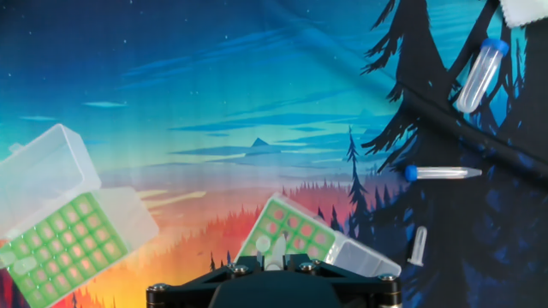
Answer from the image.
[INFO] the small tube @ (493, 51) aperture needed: 2.8 cm
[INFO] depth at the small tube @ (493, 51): 53.1 cm
